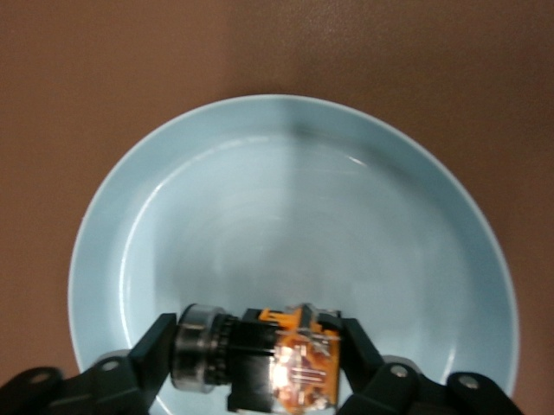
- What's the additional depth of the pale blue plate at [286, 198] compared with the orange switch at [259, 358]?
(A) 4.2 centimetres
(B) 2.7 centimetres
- B
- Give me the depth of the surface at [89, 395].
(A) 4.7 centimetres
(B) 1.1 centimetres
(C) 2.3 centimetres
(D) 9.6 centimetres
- D
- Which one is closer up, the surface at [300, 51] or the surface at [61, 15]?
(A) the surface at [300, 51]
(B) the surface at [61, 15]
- A
